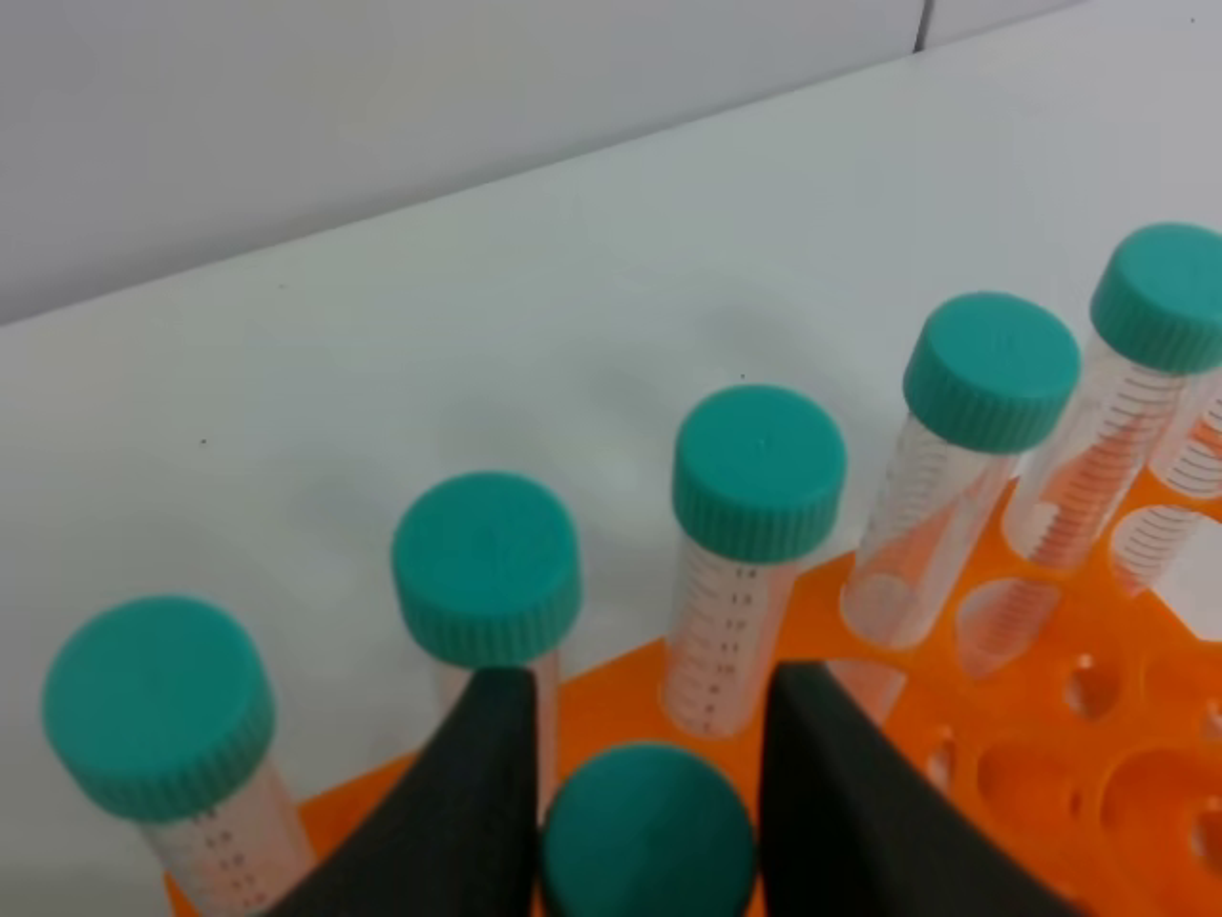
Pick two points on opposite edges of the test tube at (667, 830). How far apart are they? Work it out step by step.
Physical span ≈ 1.8 cm
Edges: (547, 830), (751, 830)
Span in the image = 751 - 547 = 204 px
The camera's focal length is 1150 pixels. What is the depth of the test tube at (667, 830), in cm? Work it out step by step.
Depth = focal length * physical span / span in the image = 1150 * 1.8 / 204 = 10.1 cm
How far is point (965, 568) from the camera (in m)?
0.215
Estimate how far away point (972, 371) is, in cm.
15.3
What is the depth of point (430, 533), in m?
0.129
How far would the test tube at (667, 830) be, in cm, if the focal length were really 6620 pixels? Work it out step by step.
Depth = focal length * physical span / span in the image = 6620 * 1.8 / 204 = 58.4 cm
